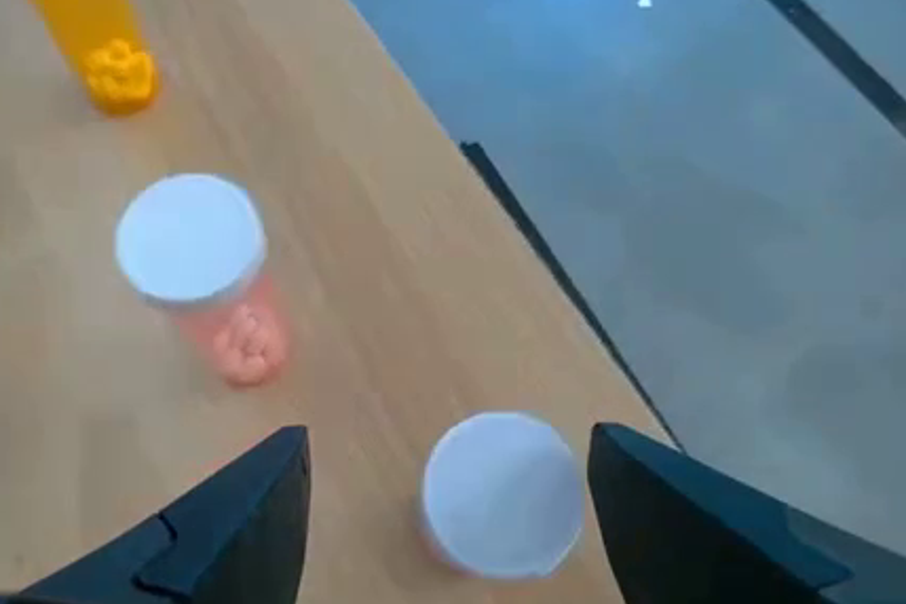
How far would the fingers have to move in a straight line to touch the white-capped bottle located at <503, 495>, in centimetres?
1.0 cm

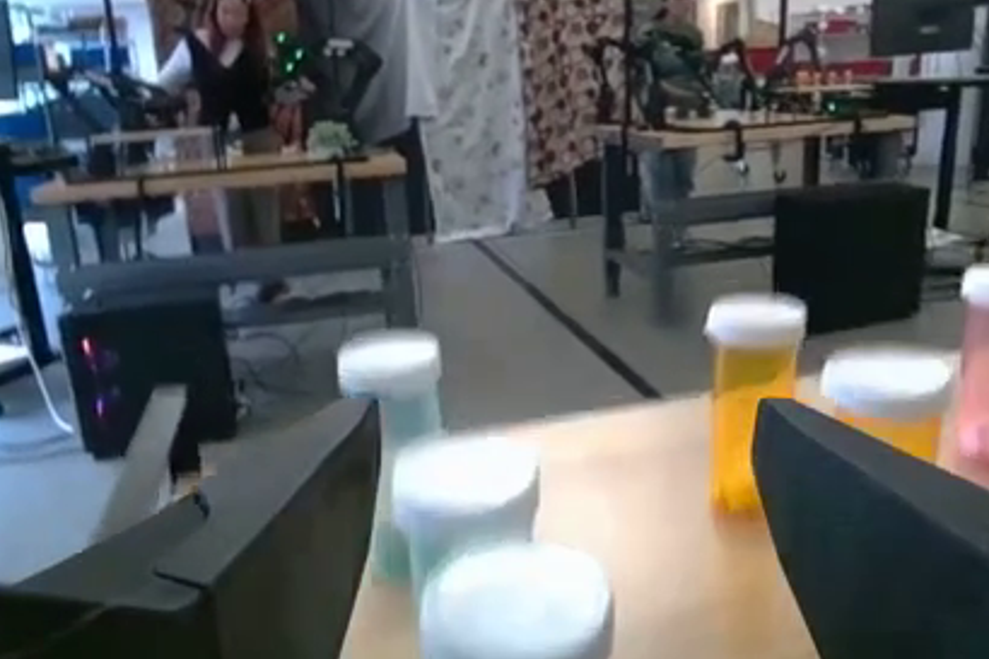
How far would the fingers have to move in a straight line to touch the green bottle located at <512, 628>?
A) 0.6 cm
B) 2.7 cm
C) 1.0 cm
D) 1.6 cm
B

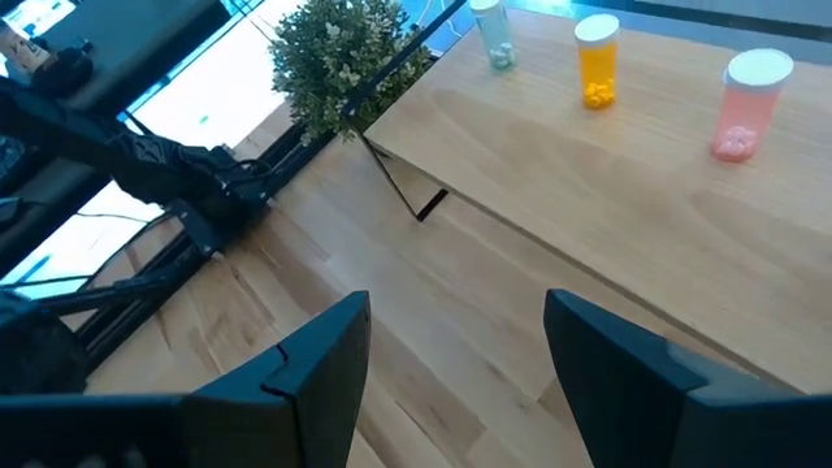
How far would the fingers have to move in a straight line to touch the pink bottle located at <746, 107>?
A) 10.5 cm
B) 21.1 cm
B

